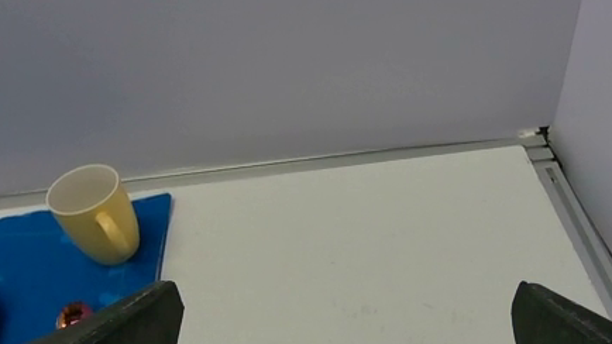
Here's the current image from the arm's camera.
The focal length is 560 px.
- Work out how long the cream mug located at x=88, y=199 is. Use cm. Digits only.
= 11.7
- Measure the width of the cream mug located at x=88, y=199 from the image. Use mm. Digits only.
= 75
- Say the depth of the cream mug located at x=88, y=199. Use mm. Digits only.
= 631
